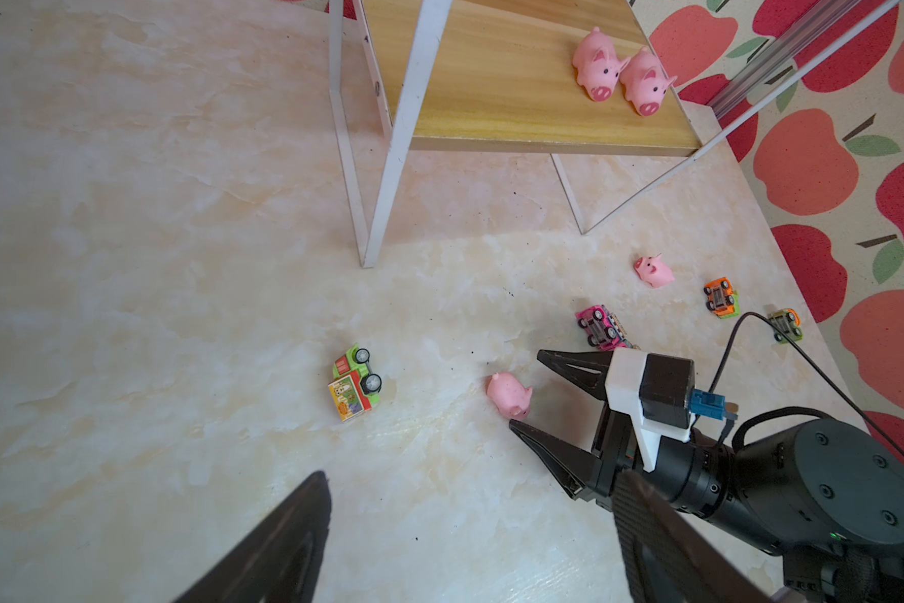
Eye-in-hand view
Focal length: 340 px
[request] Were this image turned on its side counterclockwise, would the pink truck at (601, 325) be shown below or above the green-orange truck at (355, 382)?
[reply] above
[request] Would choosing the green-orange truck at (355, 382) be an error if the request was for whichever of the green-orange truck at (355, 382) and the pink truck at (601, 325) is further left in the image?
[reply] no
